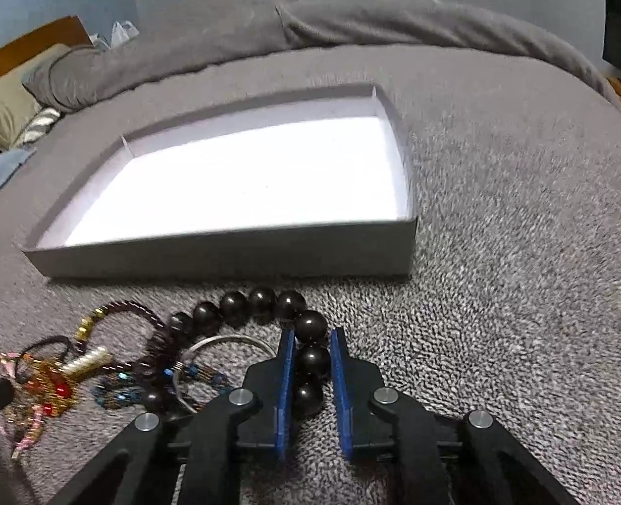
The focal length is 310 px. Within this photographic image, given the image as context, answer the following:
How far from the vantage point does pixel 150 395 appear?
0.355 ft

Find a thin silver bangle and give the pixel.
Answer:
(227, 344)

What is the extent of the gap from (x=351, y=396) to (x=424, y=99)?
1.046ft

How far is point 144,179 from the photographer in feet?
0.879

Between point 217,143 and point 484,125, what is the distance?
0.260 meters

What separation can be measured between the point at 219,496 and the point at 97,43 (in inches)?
88.40

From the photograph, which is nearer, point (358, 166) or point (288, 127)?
point (358, 166)

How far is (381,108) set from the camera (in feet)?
0.772

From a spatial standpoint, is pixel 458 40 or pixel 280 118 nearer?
pixel 280 118

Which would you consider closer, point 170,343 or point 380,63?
point 170,343

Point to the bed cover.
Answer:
(536, 297)

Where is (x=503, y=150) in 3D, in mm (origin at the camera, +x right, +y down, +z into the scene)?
(157, -85, 204)

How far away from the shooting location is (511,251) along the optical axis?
0.449ft

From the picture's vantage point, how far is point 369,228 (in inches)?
4.86

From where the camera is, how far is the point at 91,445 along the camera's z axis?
99mm

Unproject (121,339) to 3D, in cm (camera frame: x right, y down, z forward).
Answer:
(-10.7, 4.8, 14.3)

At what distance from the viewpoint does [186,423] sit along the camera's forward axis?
68 millimetres

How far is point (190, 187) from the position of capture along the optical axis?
0.237 m

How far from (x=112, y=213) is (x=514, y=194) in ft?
1.069
